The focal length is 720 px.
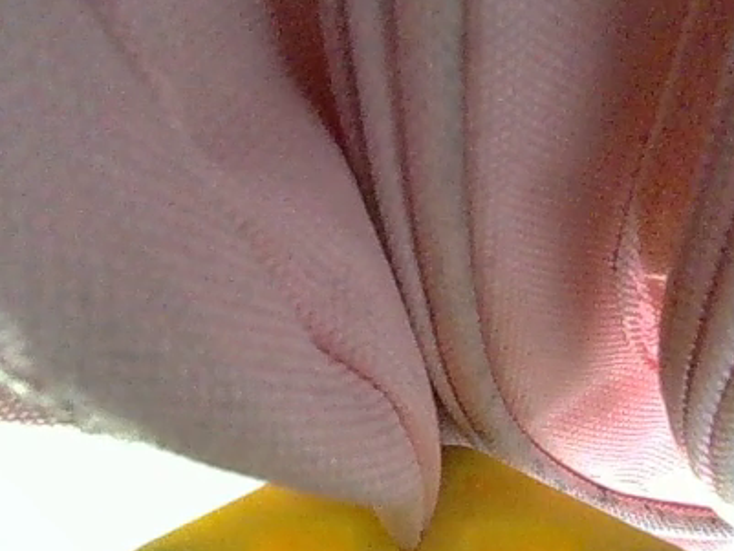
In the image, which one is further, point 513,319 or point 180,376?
point 513,319

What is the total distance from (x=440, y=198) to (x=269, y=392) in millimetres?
27

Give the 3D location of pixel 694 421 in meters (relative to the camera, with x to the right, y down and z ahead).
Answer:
(0.037, 0.016, 0.080)

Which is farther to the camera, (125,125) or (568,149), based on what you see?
(568,149)

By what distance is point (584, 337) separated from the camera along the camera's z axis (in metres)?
0.09

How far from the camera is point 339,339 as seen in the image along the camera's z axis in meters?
0.07

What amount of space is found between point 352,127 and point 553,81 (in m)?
0.02

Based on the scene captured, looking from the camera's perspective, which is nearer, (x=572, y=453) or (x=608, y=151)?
(x=608, y=151)

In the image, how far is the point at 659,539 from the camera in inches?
2.72

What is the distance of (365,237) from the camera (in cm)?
7.5

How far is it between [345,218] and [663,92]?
0.04 meters

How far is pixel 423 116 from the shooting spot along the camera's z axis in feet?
0.23

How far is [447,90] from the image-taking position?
6.8 centimetres

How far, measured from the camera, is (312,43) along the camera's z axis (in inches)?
2.89

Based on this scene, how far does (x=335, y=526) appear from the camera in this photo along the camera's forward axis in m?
0.07

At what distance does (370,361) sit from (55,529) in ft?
0.49

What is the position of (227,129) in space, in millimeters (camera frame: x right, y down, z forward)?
(-13, -14, 67)

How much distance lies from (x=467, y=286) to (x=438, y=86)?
0.078ft

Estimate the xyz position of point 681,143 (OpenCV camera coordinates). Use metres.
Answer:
(0.034, -0.014, 0.075)

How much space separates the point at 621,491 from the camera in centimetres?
10.5

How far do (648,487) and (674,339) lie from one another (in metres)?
0.04

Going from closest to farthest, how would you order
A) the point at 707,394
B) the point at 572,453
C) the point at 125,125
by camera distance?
the point at 125,125 < the point at 707,394 < the point at 572,453

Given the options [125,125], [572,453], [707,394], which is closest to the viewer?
[125,125]
